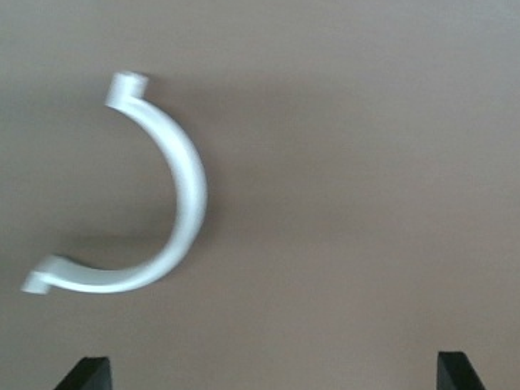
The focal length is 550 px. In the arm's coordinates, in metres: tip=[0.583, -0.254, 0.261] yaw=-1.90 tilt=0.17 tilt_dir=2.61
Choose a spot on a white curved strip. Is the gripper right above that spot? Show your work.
White curved strip: at (59, 272)
Spot straight below the gripper: (309, 154)
Gap right in the image ≈ -0.200 m
Gap up in the image ≈ -0.091 m
Image right, in the arm's axes = (cos(yaw), sin(yaw)) = (cos(-1.90), sin(-1.90)) = (-0.323, -0.946)
Image up, in the arm's axes = (-sin(yaw), cos(yaw)) = (0.946, -0.323)
Move = gap right × image right + gap up × image up = -0.200 × (-0.323, -0.946) + (-0.091) × (0.946, -0.323) = (-0.021, 0.219) m
Goal = tip + move = (0.583, -0.254) + (-0.021, 0.219) = (0.562, -0.035) m
Length of the move = √((-0.021)² + 0.219²) = 0.220 m
Lined up (within 0.02 m)? 0.220 ≥ 0.02, so no
